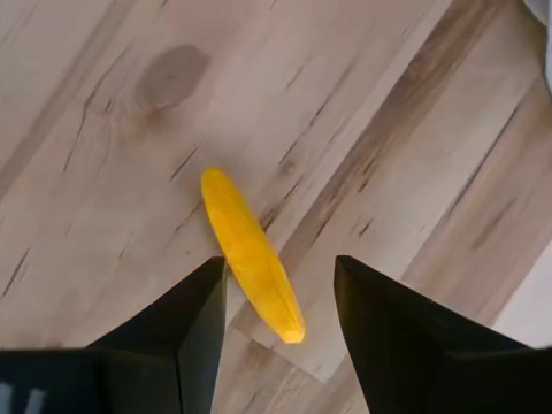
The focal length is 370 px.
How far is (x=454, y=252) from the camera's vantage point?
148 mm

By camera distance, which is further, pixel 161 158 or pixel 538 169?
pixel 538 169

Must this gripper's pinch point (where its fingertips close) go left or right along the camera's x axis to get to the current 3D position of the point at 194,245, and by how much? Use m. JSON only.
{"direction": "left", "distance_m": 0.032}

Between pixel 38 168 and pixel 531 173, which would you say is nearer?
pixel 38 168

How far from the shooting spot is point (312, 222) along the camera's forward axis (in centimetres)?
13.7

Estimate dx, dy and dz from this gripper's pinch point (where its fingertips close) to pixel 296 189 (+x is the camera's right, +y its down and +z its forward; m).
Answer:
(0.004, -0.025, 0.026)

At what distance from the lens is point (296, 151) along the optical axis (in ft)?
0.442

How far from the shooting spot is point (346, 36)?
0.135 metres

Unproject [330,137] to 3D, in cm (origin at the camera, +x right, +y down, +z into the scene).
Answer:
(2.0, -2.5, 13.7)

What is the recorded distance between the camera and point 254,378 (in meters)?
0.138

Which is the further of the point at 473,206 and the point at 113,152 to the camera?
the point at 473,206

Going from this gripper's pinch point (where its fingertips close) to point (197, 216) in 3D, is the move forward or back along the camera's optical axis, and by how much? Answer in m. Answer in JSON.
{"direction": "forward", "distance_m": 0.020}

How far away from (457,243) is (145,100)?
12.7 centimetres

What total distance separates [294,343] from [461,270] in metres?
0.070

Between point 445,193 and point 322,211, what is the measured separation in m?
0.048

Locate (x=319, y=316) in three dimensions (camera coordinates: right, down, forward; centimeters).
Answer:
(1.6, 4.1, 14.0)

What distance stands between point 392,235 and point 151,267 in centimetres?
9.0

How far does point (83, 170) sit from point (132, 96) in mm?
31

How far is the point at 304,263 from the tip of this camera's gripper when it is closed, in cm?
2.9

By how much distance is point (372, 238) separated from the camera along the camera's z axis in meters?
0.142

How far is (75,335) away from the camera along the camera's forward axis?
0.125m

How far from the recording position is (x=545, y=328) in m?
0.157

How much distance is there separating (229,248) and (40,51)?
3.59 inches

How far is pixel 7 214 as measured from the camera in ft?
0.391

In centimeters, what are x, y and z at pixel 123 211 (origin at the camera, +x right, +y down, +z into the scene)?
(-5.3, 0.1, 12.6)
